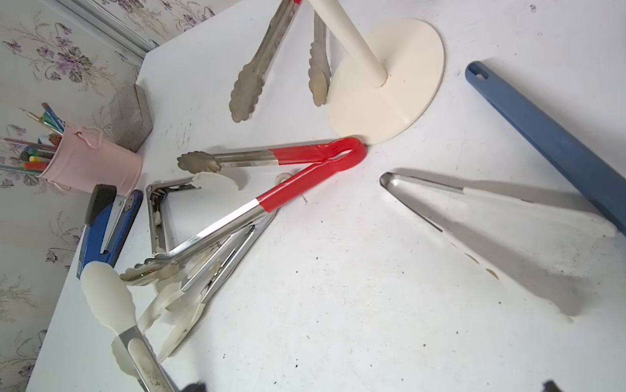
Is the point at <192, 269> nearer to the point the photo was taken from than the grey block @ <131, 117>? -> Yes.
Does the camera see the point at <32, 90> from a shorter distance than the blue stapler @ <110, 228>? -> No.
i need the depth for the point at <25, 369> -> The z-distance from the camera to the point at <25, 369> is 70.9 centimeters.
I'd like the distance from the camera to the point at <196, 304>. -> Relative to the camera, the point at <196, 304> sits at a depth of 41.1 centimeters.
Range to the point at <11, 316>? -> From the lens, the point at <11, 316> is about 70.4 centimeters away.
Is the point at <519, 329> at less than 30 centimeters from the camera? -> Yes.
